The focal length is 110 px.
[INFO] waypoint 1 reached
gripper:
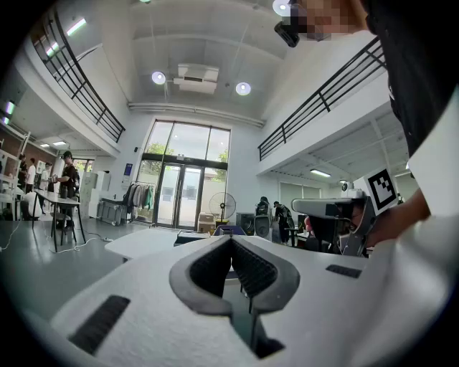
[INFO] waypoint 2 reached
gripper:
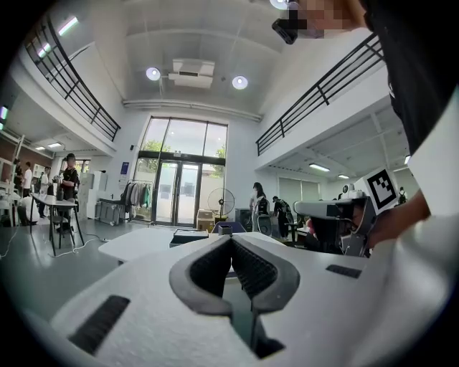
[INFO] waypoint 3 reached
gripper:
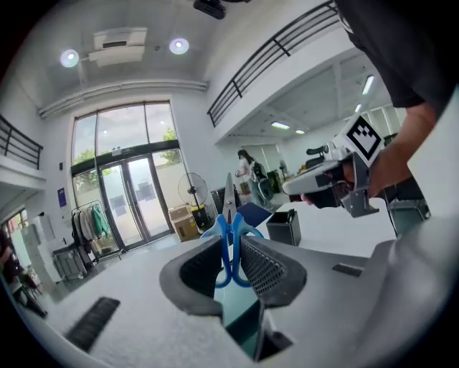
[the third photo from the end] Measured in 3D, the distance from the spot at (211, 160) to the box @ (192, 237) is 414 centimetres.
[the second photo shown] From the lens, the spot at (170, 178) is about 391 centimetres away.
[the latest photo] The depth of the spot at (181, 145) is 330 centimetres.
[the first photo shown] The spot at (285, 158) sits 304 centimetres from the camera.
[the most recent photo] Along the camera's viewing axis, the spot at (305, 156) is 593 centimetres out.
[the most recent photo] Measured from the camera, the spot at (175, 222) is 232 centimetres away.
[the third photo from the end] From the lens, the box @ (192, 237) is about 74 centimetres away.
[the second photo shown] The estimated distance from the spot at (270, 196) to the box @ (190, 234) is 452 centimetres.
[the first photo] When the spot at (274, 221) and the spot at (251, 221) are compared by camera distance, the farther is the spot at (274, 221).
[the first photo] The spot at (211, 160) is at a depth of 462 centimetres.
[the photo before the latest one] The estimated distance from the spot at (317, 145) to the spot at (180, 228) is 534 centimetres.
